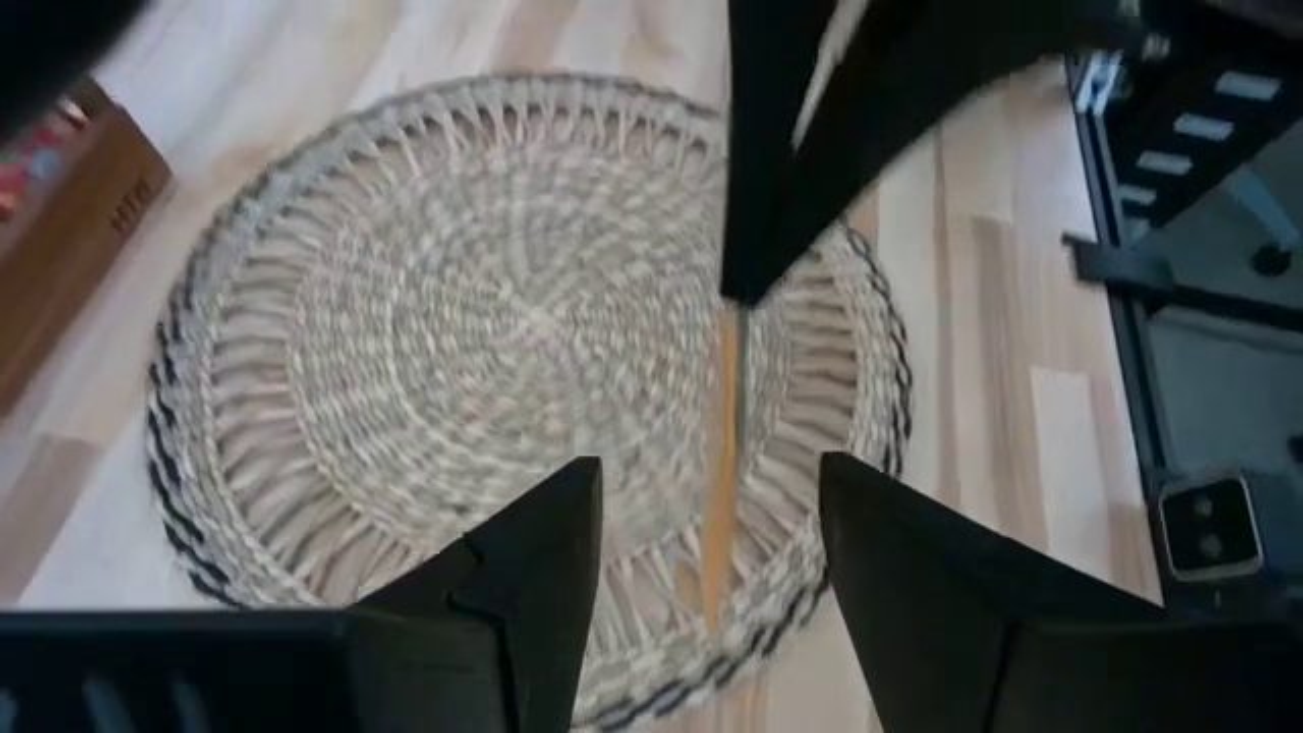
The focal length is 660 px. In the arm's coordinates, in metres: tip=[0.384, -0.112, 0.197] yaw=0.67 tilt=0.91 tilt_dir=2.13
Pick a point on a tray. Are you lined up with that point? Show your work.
Tray: at (72, 212)
Where the gripper would land if it went straight down: (617, 664)
Gap right in the image ≈ -0.264 m
Gap up in the image ≈ 0.182 m
Image right, in the arm's axes = (cos(yaw), sin(yaw)) = (cos(0.67), sin(0.67)) = (0.784, 0.621)
Image up, in the arm's axes = (-sin(yaw), cos(yaw)) = (-0.621, 0.784)
Move = gap right * image right + gap up * image up = -0.264 * (0.784, 0.621) + 0.182 * (-0.621, 0.784) = (-0.320, -0.021) m
Target = tip + move = (0.384, -0.112) + (-0.320, -0.021) = (0.064, -0.133) m
Length of the move = sqrt((-0.320)^2 + (-0.021)^2) = 0.321 m
Lined up (within 0.02 m)? 0.321 >= 0.02, so no
